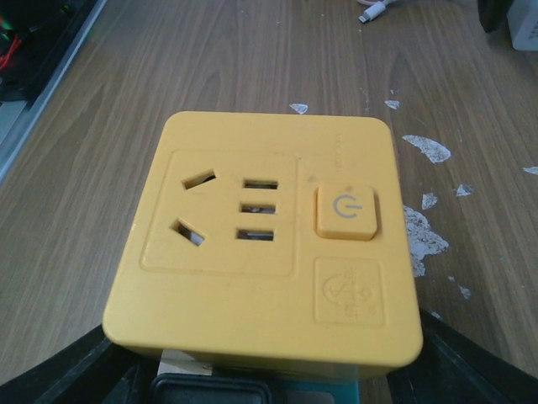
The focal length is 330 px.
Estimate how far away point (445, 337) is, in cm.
7.2
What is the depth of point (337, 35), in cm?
25.2
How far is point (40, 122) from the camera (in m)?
0.244
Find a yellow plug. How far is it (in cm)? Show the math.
Location: (266, 260)
Edge pixels: (127, 239), (408, 250)
Size in pixels = √((408 − 127)² + (250 − 239)²) = 281 px
Real size ≈ 5.8 cm
Depth = focal length × real size / size in pixels = 330 × 5.8 / 281 = 6.8 cm
